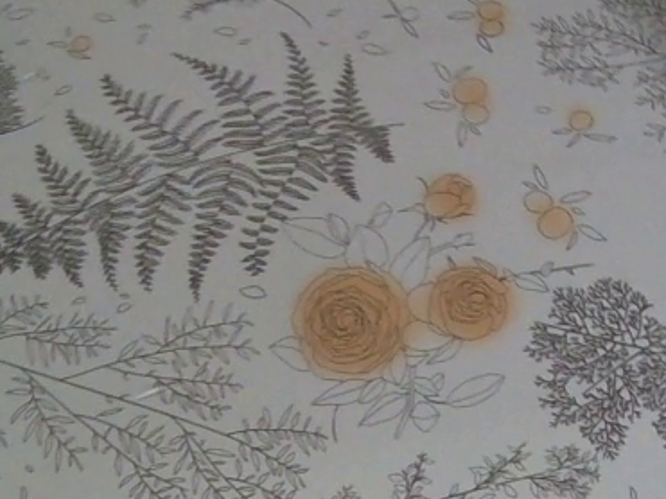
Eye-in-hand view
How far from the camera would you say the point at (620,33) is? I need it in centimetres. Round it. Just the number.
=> 27
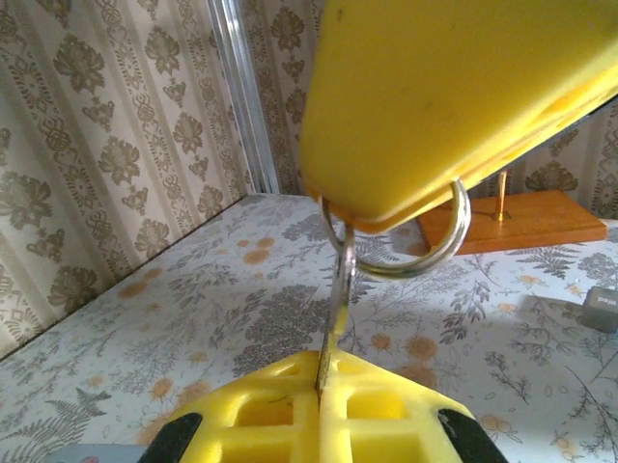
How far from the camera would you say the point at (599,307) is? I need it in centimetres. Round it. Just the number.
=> 34
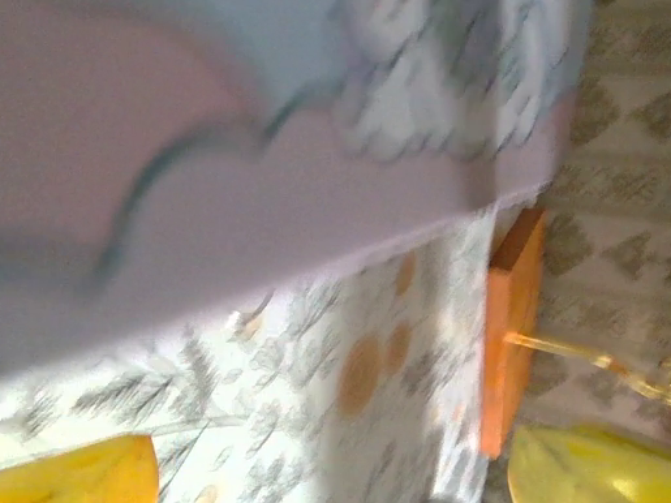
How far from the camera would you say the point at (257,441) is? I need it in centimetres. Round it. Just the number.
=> 17
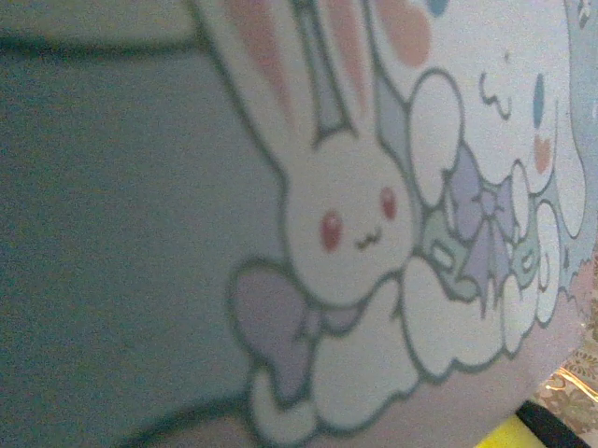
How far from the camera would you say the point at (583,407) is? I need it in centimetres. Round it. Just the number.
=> 51
